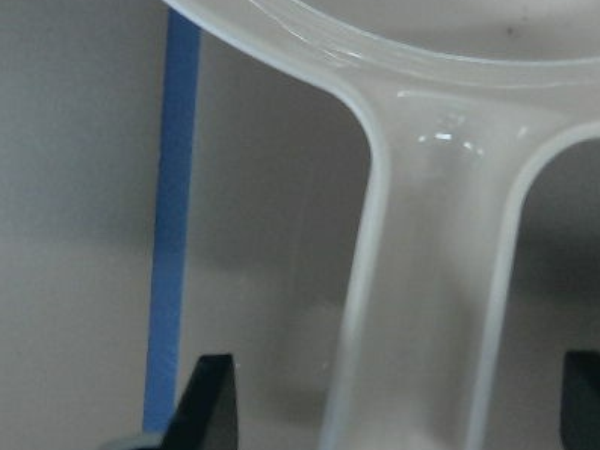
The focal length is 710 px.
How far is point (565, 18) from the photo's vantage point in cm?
18.8

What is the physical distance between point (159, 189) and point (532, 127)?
4.38 inches

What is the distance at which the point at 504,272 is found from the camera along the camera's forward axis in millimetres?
170

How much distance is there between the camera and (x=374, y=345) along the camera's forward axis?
0.169 metres

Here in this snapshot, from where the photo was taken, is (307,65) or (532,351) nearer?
(307,65)

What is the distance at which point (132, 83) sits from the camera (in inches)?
8.27

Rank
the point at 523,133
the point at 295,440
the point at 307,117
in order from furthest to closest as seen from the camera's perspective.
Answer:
the point at 295,440 > the point at 307,117 > the point at 523,133

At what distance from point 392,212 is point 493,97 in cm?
3.8

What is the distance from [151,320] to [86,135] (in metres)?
0.060

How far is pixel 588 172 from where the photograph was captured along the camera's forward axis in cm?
19.9

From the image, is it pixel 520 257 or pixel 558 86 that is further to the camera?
pixel 520 257

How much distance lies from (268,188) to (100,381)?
84 mm

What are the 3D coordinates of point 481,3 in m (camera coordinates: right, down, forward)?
(0.050, -0.061, 0.190)

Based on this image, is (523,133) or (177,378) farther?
(177,378)

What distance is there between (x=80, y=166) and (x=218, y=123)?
0.045m

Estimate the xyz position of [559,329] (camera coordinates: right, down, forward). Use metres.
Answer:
(0.079, 0.032, 0.210)

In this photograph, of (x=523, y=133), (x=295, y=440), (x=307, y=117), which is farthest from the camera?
(x=295, y=440)

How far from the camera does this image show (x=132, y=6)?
0.673 feet

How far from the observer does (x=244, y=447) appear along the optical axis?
0.759 ft

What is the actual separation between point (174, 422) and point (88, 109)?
0.122 meters

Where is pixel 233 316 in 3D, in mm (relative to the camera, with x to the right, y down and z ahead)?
(-20, 28, 222)

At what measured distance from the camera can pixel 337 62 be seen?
181 mm

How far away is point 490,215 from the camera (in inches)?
6.56
